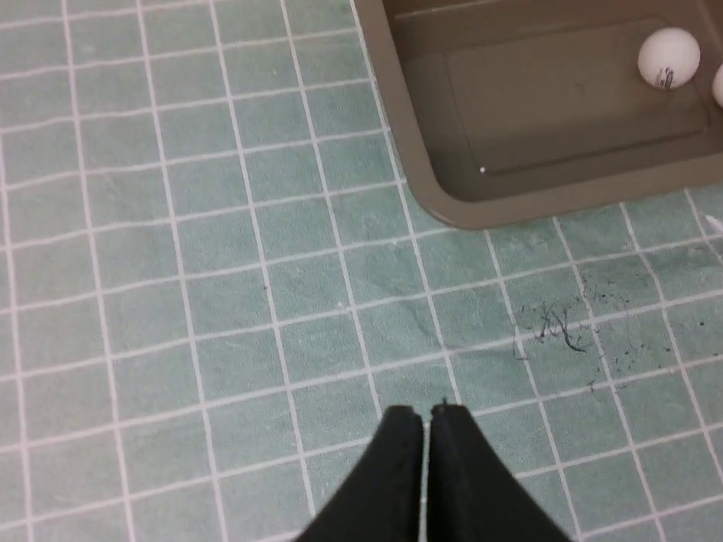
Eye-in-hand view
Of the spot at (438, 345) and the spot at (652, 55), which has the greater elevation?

the spot at (652, 55)

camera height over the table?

0.41 m

